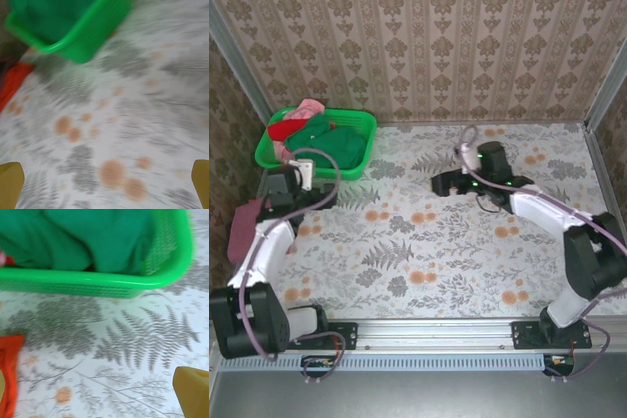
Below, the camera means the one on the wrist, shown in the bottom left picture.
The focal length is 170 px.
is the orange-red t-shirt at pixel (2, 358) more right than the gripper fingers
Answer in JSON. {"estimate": false}
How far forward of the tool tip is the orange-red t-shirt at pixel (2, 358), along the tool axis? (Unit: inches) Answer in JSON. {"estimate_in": 4.0}
